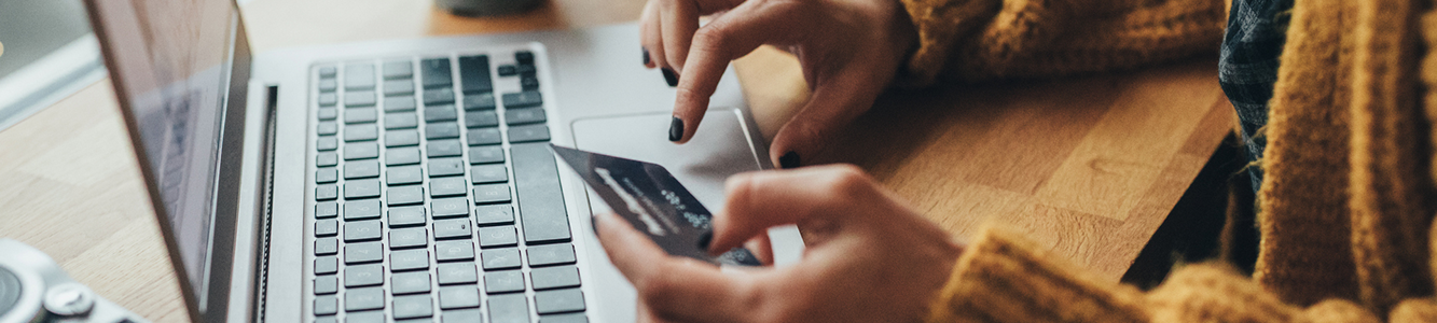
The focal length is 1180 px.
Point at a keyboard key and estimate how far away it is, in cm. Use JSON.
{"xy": [539, 194], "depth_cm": 46.9}
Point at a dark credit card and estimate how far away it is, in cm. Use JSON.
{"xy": [652, 205], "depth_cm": 44.0}
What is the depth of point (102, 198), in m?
0.500
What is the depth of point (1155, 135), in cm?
54.7
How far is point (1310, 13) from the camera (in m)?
0.406
